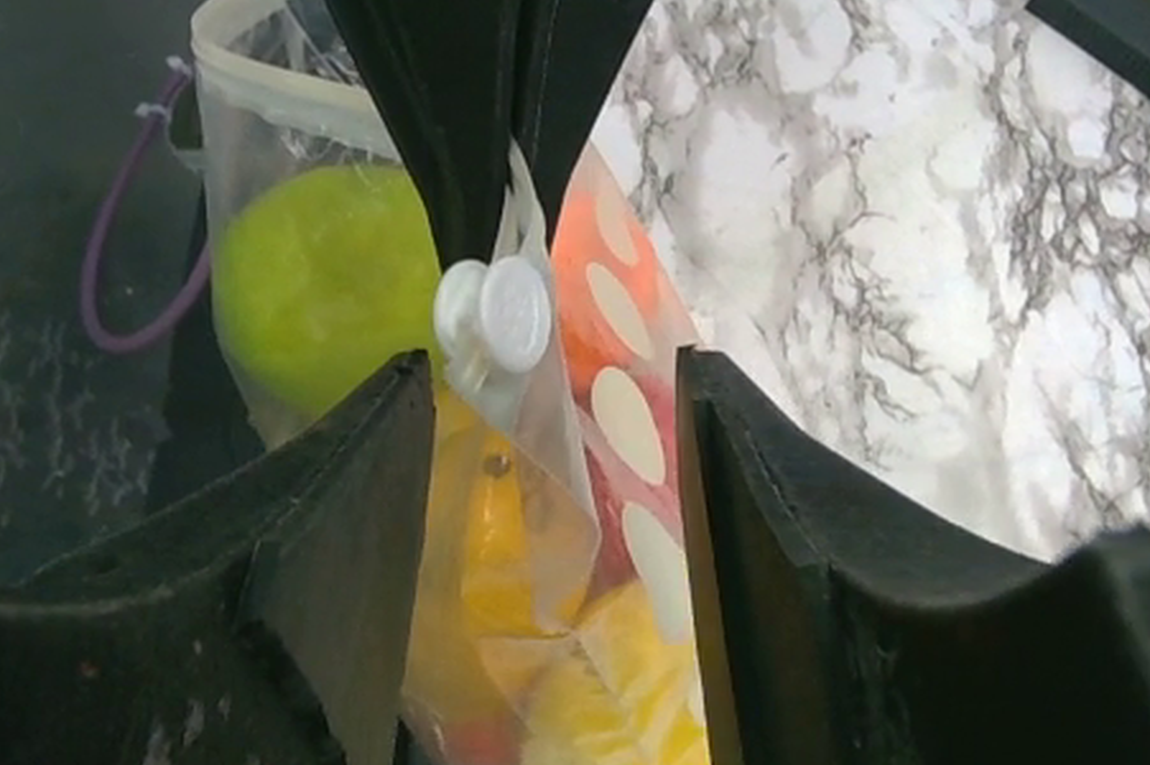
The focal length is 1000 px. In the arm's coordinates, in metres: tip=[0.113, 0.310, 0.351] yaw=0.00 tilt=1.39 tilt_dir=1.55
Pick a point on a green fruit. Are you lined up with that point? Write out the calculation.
Green fruit: at (327, 263)
Going straight down, the gripper lands at: (560, 375)
Error right in the image ≈ -0.055 m
Error up in the image ≈ 0.057 m
Image right, in the arm's axes = (cos(yaw), sin(yaw)) = (cos(0.00), sin(0.00)) = (1.000, 0.000)
Image up, in the arm's axes = (-sin(yaw), cos(yaw)) = (0.000, 1.000)
Move = error right × image right + error up × image up = -0.055 × (1.000, 0.000) + 0.057 × (0.000, 1.000) = (-0.055, 0.057) m
Goal = tip + move = (0.113, 0.310) + (-0.055, 0.057) = (0.058, 0.367) m
Distance to move = √((-0.055)² + 0.057²) = 0.079 m
Lined up (within 0.02 m)? 0.079 ≥ 0.02, so no
